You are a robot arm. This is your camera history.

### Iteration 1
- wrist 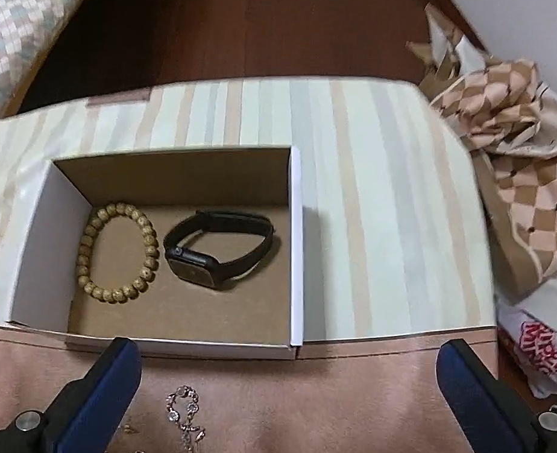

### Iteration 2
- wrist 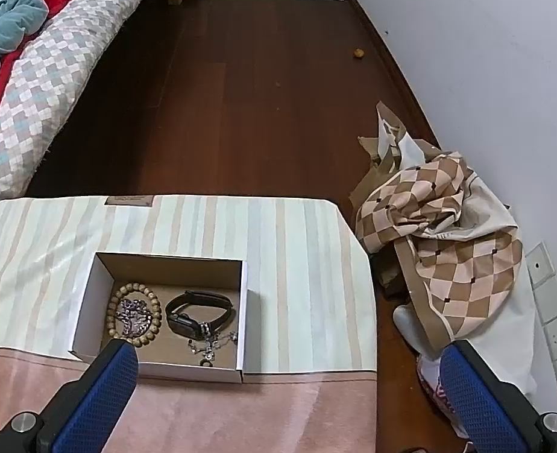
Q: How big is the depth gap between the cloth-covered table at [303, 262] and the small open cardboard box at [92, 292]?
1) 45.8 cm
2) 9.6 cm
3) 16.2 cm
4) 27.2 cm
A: 2) 9.6 cm
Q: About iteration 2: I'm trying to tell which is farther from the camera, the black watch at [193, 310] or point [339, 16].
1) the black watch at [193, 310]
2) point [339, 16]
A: 2) point [339, 16]
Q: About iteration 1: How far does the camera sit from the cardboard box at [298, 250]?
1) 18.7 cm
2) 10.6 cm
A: 1) 18.7 cm
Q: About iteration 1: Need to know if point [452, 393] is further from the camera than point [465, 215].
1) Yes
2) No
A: 2) No
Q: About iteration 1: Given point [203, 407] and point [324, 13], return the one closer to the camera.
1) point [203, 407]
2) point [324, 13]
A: 1) point [203, 407]
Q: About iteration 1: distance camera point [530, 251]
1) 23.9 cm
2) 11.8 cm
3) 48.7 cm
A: 3) 48.7 cm
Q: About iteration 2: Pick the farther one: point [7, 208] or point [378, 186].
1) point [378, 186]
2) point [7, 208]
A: 1) point [378, 186]
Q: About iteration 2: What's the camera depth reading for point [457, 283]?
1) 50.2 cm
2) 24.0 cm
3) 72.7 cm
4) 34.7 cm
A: 3) 72.7 cm
